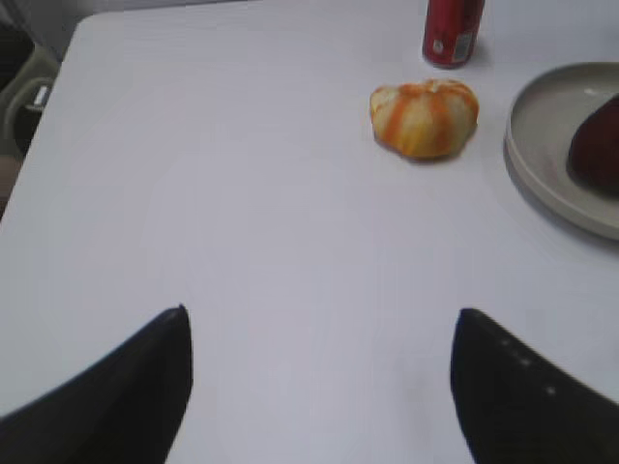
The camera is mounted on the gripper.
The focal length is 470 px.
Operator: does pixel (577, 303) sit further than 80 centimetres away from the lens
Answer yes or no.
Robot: No
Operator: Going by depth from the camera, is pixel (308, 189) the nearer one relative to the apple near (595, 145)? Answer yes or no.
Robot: No
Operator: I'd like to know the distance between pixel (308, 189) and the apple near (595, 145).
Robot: 24.4 centimetres
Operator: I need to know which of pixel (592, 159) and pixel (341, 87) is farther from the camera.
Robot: Pixel (341, 87)
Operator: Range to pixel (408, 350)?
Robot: 35.4 centimetres
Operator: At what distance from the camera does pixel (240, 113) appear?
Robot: 52.5 centimetres
